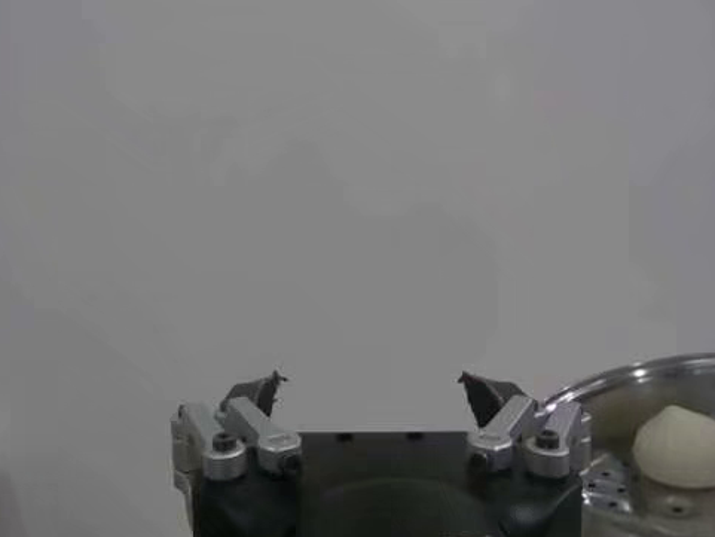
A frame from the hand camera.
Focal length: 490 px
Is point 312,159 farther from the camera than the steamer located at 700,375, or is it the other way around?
point 312,159
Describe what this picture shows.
A two-fingered robot gripper is held over a plain grey surface, with a round, perforated metal pan holding a pale, bun-like item partly visible at the lower right.
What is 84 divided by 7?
Twelve
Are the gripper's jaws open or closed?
The gripper is open, with its two fingers held well apart.
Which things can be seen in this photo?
A black and silver gripper, a shiny metal pan with holes in it, a pale bun-shaped item and a plain grey surface are in view.
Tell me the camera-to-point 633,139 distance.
Somewhere near 0.645 m.
